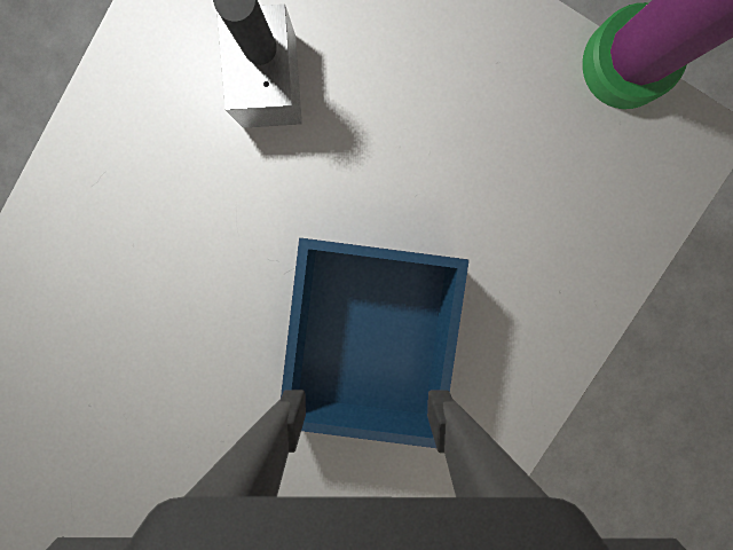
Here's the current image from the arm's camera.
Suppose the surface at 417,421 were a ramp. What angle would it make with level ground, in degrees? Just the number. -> 90
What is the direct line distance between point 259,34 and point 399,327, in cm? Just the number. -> 27.8
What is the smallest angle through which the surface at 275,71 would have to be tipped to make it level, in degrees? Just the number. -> 0
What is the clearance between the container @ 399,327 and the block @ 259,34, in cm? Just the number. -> 11.6
